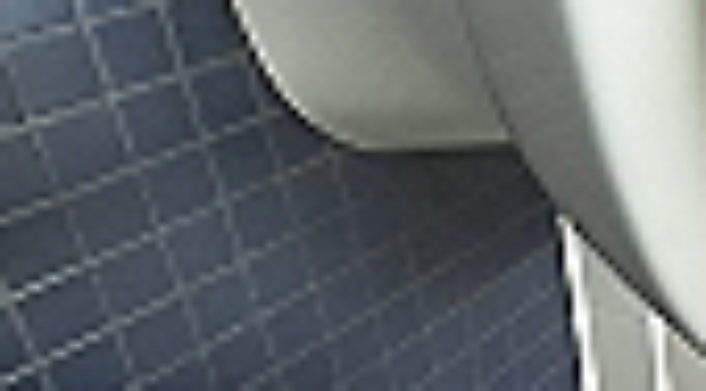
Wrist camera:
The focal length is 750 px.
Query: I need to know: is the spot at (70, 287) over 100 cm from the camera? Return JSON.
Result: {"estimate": false}
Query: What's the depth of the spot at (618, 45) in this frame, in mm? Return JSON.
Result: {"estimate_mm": 218}
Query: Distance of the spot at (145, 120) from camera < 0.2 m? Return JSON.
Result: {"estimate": false}
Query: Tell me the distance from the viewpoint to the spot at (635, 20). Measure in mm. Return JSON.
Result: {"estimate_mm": 211}
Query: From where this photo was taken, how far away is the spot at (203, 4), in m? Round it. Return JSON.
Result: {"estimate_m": 0.56}
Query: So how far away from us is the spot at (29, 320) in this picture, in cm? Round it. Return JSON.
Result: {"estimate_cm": 53}
